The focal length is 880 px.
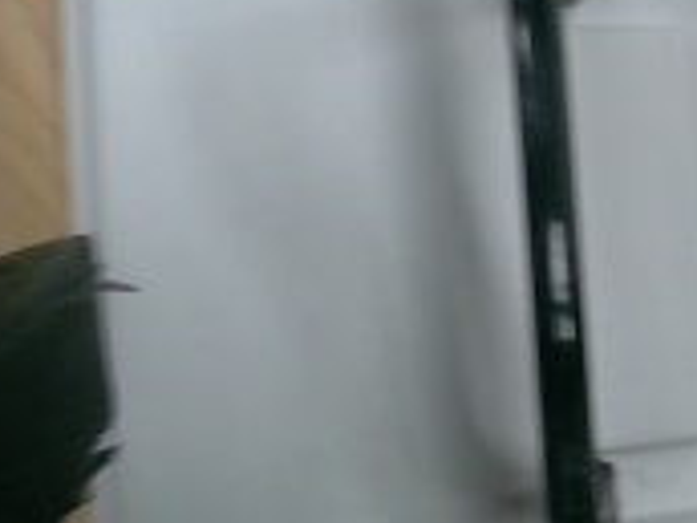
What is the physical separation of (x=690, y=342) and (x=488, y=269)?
4.3cm

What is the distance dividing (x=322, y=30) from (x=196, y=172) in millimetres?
33

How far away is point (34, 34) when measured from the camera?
17.4cm

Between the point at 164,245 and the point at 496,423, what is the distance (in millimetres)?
66

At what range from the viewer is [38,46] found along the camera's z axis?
174 mm

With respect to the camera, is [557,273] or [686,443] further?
[686,443]

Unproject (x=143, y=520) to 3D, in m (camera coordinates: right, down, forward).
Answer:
(-0.033, 0.042, 0.148)

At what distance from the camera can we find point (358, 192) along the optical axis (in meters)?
0.154

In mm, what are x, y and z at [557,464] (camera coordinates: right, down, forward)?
(29, 27, 119)

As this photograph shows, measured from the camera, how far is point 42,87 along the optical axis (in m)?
0.174

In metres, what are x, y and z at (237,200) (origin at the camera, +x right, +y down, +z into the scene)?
(-0.019, -0.010, 0.151)

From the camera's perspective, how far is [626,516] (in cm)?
16.4

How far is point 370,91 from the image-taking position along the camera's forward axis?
6.09 inches

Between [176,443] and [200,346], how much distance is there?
16 millimetres

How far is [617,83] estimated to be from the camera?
0.164 meters

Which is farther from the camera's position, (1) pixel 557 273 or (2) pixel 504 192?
(2) pixel 504 192

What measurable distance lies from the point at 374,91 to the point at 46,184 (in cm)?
6.8

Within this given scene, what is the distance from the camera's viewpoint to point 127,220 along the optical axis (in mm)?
149

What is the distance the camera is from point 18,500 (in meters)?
0.077
